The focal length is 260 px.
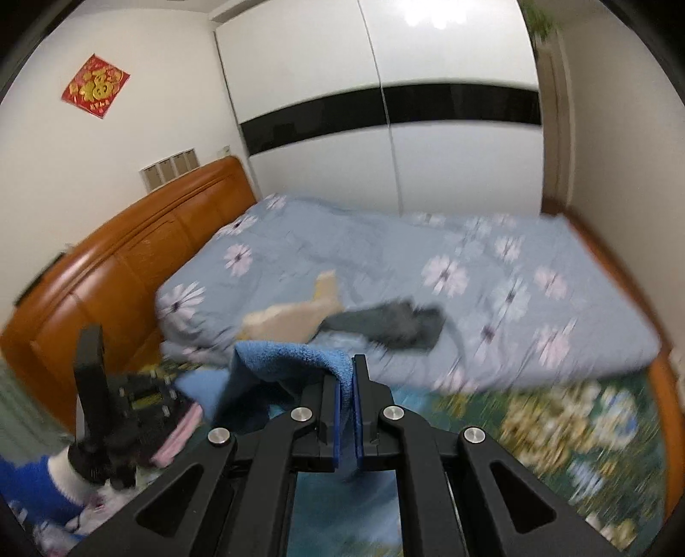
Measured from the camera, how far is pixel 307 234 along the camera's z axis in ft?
4.471

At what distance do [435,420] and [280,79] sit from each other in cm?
202.6

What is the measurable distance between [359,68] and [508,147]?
1.030 meters

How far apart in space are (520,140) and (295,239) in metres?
1.497

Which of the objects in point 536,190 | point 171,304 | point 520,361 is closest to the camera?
point 520,361

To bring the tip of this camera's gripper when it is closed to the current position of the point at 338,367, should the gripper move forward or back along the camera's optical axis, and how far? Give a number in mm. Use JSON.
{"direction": "back", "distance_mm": 25}

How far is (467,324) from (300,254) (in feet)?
2.820

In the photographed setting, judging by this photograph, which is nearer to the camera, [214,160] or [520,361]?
[520,361]

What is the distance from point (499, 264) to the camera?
3.158ft

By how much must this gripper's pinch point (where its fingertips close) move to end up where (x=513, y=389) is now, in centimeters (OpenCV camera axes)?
(44.8, 21.0, 41.1)

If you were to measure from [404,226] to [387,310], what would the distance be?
2.446 feet

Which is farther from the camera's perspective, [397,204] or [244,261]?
[397,204]

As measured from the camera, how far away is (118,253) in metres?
0.850

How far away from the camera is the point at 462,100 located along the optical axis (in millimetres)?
1113

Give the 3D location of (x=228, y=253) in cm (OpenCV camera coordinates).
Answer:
(-50.4, -18.0, 111.2)

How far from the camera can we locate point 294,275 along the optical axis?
1.219 m

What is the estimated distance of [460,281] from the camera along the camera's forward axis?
94.1 cm

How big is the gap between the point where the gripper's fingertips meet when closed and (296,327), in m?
0.735

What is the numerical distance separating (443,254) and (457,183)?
0.720 metres

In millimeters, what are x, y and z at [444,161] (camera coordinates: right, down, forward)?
(654, -832, 1416)

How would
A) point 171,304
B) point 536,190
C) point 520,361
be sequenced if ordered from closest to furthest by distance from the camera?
point 520,361
point 171,304
point 536,190

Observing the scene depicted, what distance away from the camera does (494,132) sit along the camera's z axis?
1165 mm

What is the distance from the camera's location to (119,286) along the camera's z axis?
86.5cm

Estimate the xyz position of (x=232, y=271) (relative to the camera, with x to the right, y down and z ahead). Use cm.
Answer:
(-47.0, -9.9, 108.5)

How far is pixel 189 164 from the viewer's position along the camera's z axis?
4.139ft

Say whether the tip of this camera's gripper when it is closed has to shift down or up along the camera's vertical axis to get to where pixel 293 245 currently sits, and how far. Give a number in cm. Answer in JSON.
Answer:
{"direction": "up", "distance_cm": 27.8}

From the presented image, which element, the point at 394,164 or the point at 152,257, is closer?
the point at 152,257
